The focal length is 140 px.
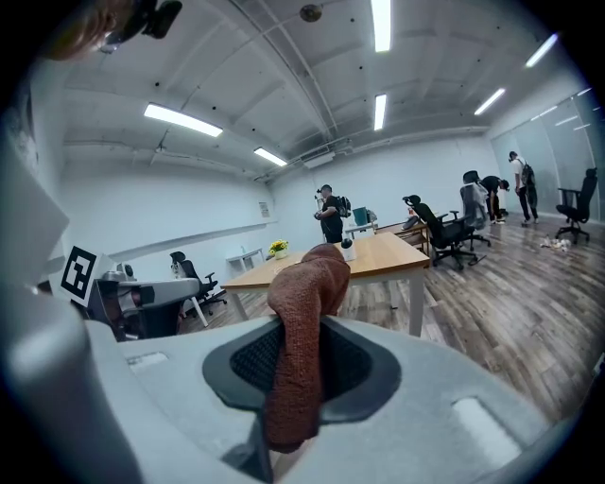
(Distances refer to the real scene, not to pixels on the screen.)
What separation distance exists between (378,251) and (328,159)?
172.69 inches

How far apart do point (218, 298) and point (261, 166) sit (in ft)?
13.21

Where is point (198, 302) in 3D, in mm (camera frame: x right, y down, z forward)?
(-2153, 1214, 2416)

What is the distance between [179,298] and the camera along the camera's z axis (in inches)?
5.21

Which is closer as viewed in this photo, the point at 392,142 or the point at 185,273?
the point at 185,273

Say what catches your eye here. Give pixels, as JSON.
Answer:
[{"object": "cloth", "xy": [303, 332]}]

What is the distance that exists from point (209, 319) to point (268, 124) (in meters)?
4.07

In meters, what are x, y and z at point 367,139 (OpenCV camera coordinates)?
(1.875, -3.078, 3.499)

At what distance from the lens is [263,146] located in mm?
3083

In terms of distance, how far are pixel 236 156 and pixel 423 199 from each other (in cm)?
543.0

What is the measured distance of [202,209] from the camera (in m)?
2.79

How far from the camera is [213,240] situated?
9.683 ft

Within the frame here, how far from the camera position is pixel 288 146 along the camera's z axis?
12.401 ft

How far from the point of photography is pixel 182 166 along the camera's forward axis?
2.39 meters

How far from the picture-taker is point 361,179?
161.67 inches

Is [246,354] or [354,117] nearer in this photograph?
[246,354]

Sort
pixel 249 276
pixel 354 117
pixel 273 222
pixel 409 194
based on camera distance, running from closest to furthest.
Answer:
pixel 249 276
pixel 354 117
pixel 409 194
pixel 273 222

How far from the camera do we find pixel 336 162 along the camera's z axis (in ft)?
14.22
